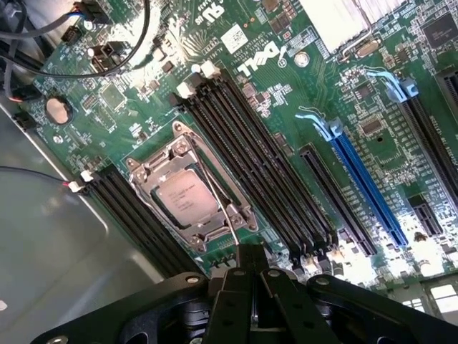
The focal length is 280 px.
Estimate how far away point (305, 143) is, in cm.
18.4
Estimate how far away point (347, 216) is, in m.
0.188
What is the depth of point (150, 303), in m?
0.088
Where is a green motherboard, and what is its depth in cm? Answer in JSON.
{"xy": [287, 92], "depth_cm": 17.3}
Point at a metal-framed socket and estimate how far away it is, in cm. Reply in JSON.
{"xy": [147, 173], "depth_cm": 22.4}
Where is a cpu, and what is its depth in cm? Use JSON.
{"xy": [187, 198], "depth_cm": 21.9}
